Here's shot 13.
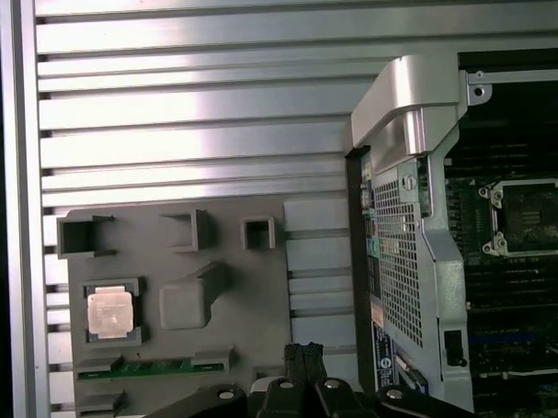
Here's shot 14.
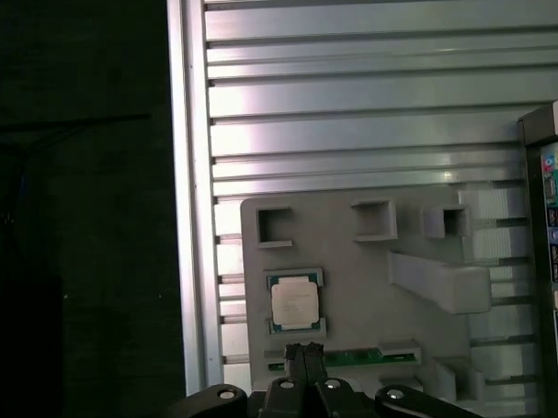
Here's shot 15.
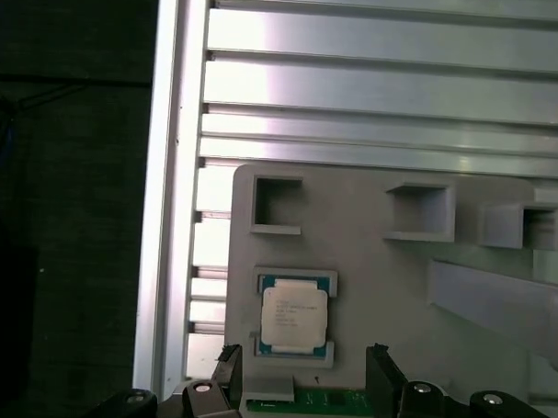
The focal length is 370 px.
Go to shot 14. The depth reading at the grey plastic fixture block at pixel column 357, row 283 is 35.6 centimeters.
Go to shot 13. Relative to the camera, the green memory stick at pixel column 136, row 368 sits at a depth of 34.2 centimeters.
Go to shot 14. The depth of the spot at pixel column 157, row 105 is 121.4 centimeters.
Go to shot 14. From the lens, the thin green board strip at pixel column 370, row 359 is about 33.4 centimeters away.
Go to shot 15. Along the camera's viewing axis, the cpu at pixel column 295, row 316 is 23.9 centimeters out.
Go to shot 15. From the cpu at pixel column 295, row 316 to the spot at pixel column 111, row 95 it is 110.6 centimeters.
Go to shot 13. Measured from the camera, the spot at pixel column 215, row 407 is 9.4 centimeters away.
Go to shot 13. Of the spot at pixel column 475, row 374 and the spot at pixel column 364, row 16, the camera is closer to the spot at pixel column 475, row 374.
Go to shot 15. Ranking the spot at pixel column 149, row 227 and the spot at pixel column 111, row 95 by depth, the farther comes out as the spot at pixel column 111, row 95.
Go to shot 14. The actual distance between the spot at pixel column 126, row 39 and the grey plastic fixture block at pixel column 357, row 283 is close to 123.1 centimeters.
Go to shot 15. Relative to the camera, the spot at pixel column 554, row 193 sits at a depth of 26.6 centimeters.
